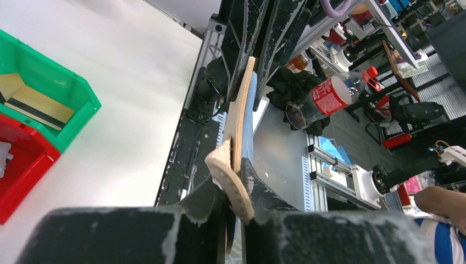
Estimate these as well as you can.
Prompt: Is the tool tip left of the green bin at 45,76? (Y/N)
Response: N.

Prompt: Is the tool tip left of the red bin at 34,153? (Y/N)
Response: N.

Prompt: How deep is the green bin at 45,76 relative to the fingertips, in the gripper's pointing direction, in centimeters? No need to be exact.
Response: 27

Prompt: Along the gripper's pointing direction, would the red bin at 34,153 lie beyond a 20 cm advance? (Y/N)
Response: N.

